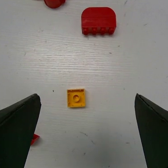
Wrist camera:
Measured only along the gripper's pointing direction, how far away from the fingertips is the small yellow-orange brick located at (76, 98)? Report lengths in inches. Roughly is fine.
Approx. 4 in.
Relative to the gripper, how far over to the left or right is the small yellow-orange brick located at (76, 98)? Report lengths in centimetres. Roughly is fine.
Something like 3 cm to the left.
